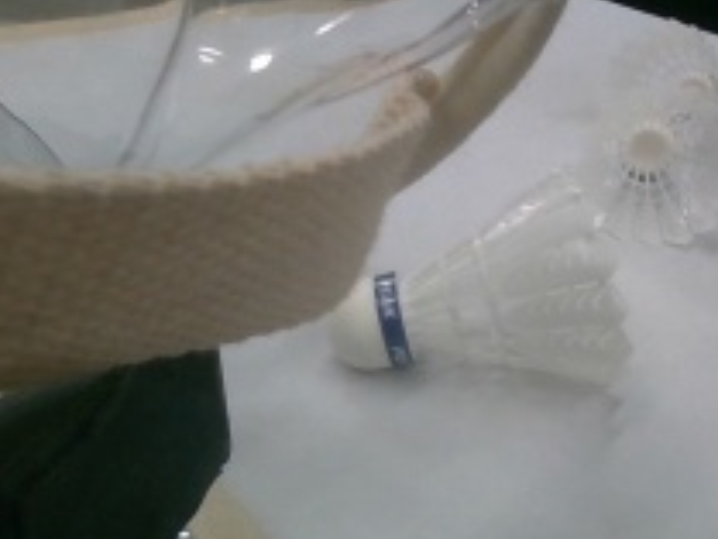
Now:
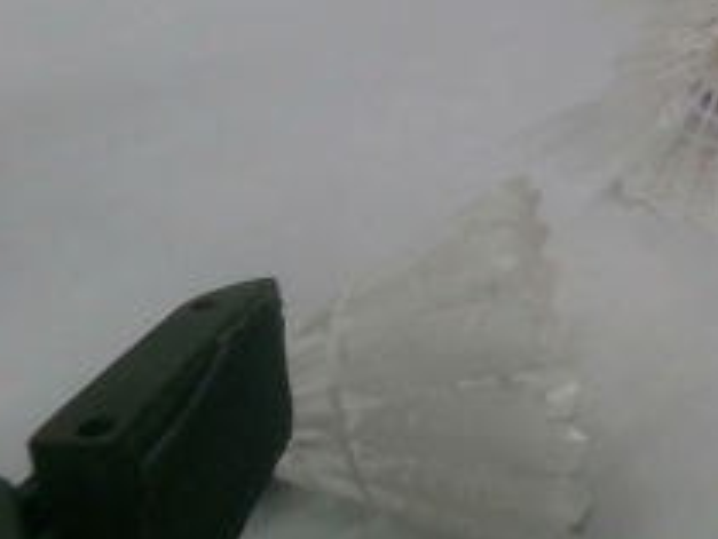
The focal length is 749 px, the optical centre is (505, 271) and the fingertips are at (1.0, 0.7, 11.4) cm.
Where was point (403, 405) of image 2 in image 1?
[539, 301]
